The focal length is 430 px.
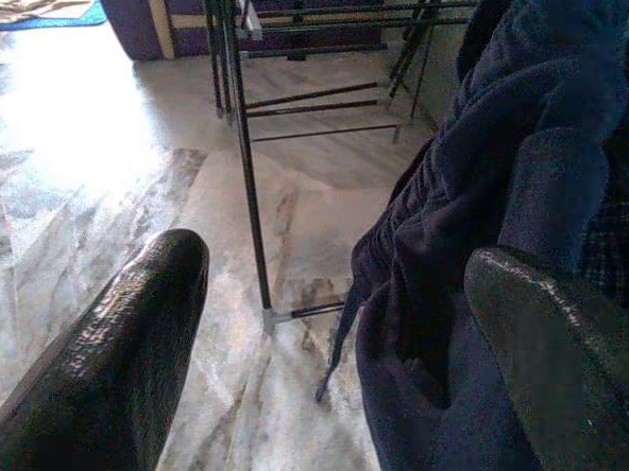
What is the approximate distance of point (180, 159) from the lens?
1186 millimetres

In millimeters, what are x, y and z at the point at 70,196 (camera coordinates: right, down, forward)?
(-613, -98, 1076)

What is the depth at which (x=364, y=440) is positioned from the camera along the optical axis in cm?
71.1

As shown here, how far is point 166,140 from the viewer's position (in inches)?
48.82

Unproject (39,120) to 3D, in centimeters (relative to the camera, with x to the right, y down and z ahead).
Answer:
(-83.2, -35.0, 129.4)

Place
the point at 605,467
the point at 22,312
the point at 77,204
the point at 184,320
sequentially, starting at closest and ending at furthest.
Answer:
the point at 605,467 < the point at 184,320 < the point at 22,312 < the point at 77,204

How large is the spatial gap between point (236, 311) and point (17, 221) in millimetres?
598

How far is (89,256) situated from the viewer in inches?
37.47

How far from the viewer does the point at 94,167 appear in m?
1.16

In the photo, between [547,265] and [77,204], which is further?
[77,204]

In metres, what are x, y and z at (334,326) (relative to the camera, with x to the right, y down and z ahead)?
(0.039, 0.179, 0.850)

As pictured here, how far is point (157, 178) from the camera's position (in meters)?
1.13

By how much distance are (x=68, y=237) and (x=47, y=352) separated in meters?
1.07

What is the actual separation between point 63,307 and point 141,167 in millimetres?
445

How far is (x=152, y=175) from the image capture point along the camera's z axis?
1.14 m

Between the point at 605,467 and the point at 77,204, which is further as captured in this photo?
the point at 77,204

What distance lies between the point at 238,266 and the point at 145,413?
889 millimetres

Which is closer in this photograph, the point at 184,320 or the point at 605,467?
the point at 605,467

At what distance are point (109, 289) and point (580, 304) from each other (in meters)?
0.07

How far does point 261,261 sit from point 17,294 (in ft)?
1.76

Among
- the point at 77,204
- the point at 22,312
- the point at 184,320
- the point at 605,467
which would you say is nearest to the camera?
the point at 605,467

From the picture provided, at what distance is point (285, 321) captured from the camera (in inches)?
33.58

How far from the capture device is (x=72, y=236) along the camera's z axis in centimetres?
99.1
